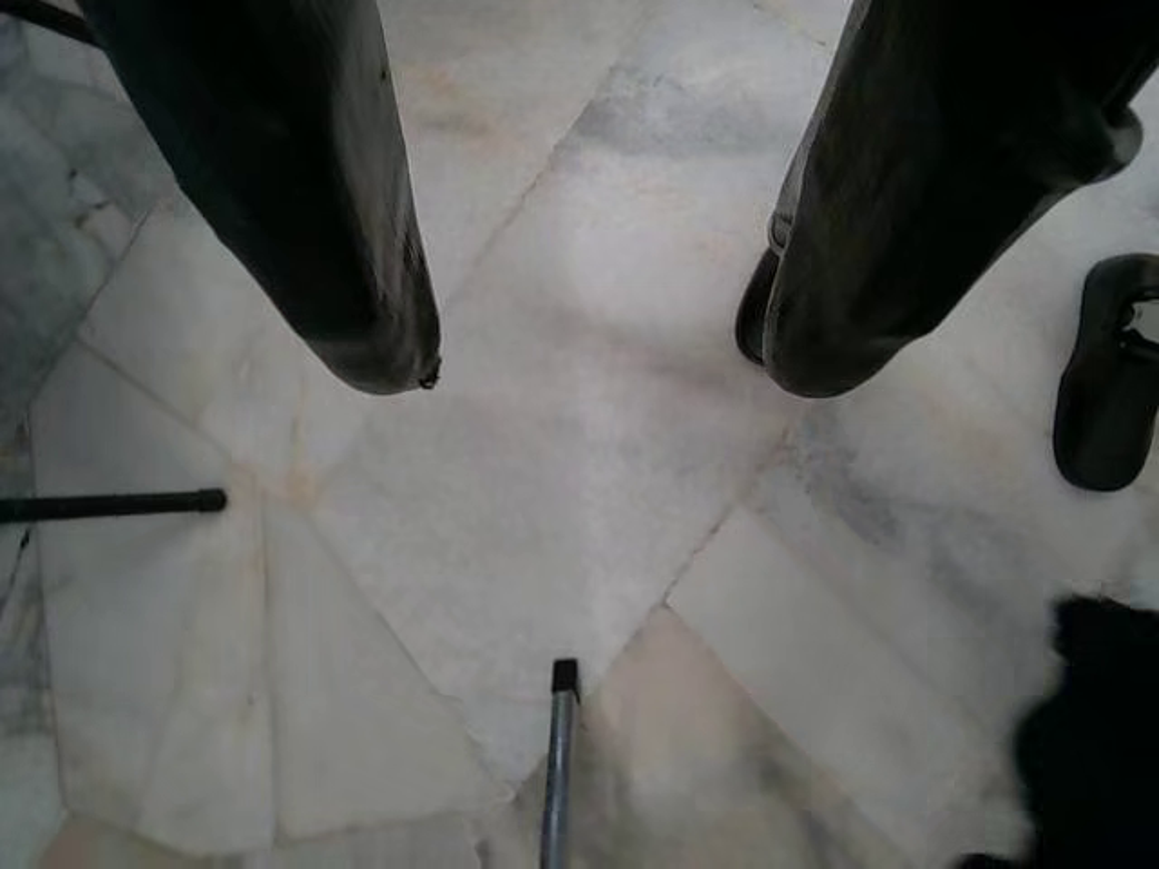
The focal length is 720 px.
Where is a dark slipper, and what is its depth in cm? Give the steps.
Location: (1107, 372)
Opposite edges: (1105, 259), (1105, 491)
Span in the image = 491 − 259 = 232 px
Actual span ≈ 18.4 cm
Distance from the camera = focal length × actual span ÷ span in the image = 720 × 18.4 ÷ 232 = 57.1 cm
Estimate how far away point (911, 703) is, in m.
0.571
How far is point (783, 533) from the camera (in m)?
0.598
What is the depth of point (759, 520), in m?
0.602
